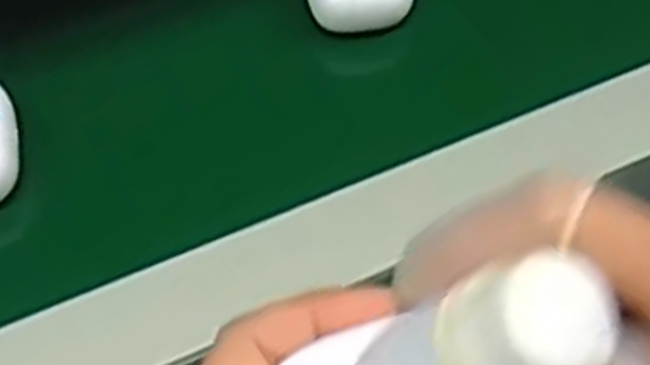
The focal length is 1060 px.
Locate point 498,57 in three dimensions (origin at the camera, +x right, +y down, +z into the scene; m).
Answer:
(0.090, -0.065, 0.550)

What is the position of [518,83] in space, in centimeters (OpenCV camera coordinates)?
(10.1, -5.2, 55.0)

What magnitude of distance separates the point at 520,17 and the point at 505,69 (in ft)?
0.090

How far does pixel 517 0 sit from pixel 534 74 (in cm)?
3.9

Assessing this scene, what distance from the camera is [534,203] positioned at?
189 mm

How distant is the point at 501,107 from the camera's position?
55.5 centimetres

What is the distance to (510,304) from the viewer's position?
7.00 inches

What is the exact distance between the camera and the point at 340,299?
24.4 centimetres

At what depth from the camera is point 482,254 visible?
7.57 inches

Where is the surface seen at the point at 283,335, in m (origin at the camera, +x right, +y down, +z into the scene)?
(-0.009, 0.035, 0.240)

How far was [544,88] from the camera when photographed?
550mm

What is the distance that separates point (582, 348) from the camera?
0.584 ft

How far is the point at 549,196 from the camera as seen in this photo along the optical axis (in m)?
0.188

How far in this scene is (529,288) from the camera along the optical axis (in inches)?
7.08
